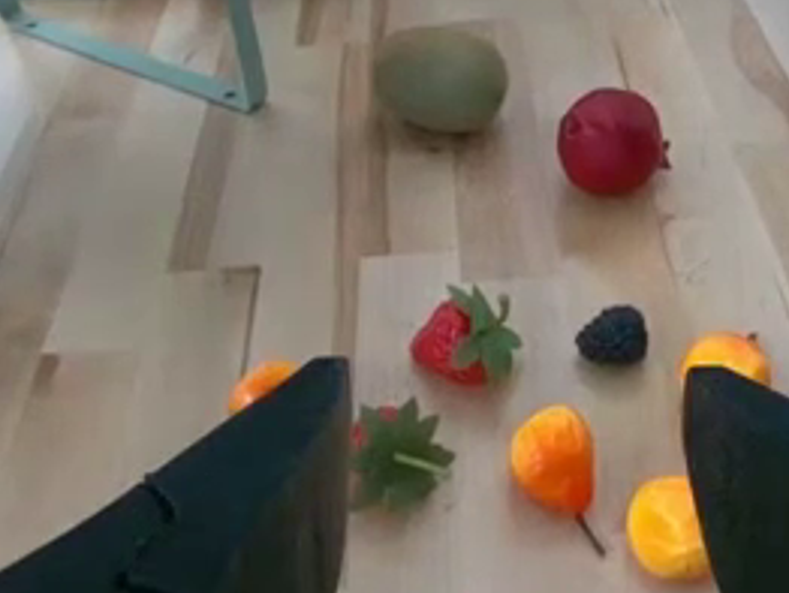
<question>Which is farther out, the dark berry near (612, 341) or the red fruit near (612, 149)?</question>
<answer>the red fruit</answer>
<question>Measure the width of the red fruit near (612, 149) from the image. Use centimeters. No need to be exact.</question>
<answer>5 cm</answer>
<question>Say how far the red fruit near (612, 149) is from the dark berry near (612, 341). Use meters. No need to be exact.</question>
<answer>0.10 m</answer>
